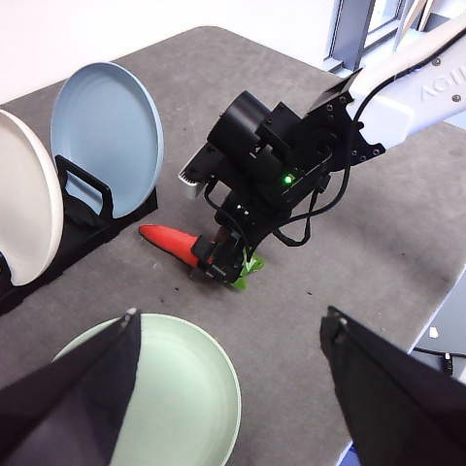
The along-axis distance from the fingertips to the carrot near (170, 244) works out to 0.41 m.
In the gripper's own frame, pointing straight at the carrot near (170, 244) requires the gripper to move down.
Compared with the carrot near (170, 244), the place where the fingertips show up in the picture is lower.
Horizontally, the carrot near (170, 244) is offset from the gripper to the left.
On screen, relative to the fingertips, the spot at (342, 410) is lower.
